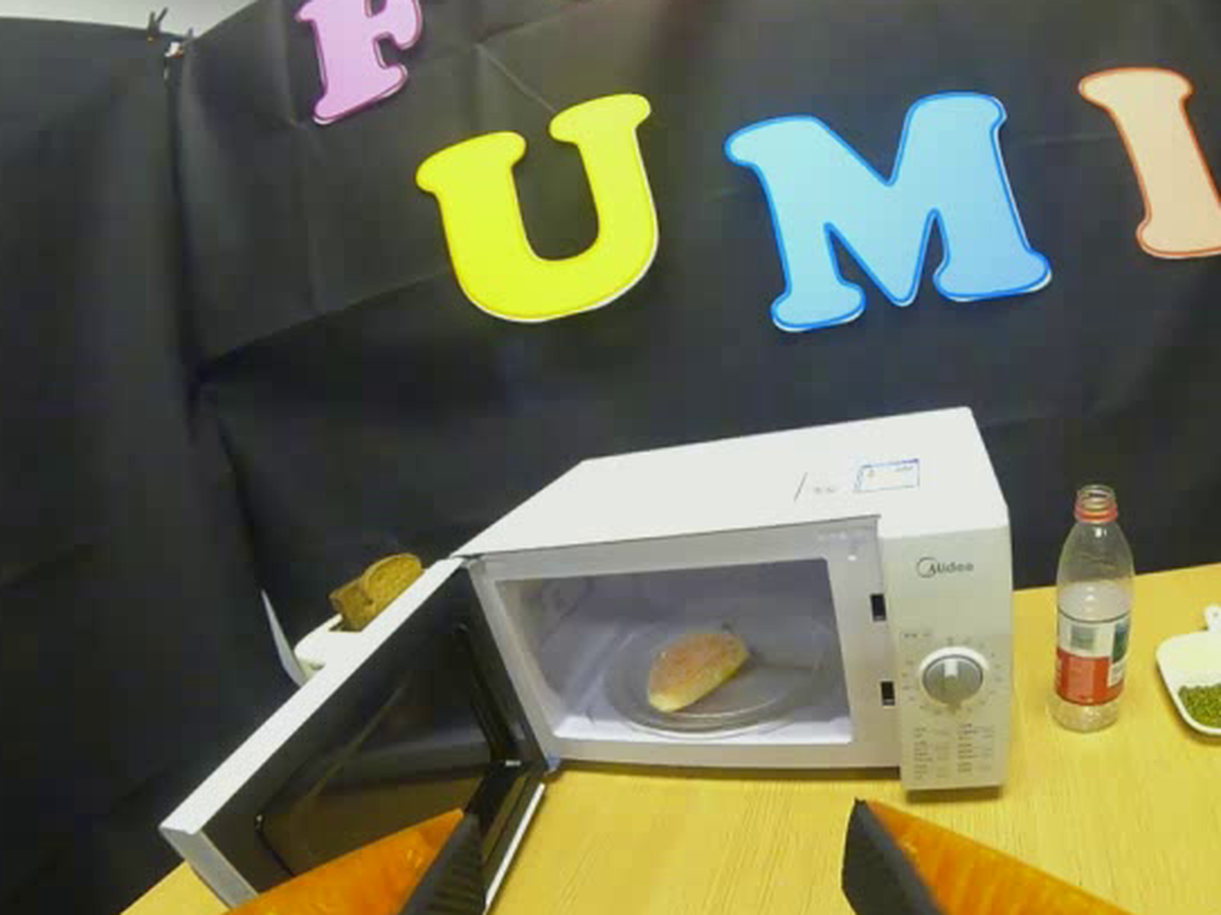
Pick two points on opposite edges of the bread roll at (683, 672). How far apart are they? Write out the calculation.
Physical size: about 10.3 cm
Edge pixels: (646, 698), (738, 636)
Apparent size = sqrt((738 - 646)^2 + (698 - 636)^2) = 111 px
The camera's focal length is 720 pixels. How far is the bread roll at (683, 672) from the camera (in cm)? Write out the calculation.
Distance = focal length * physical size / apparent size = 720 * 10.3 / 111 = 66.8 cm
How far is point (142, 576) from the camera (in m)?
0.937
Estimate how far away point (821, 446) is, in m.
0.593
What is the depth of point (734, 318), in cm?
73.9
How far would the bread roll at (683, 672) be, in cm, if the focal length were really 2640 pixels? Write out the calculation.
Distance = focal length * physical size / apparent size = 2640 * 10.3 / 111 = 245.0 cm
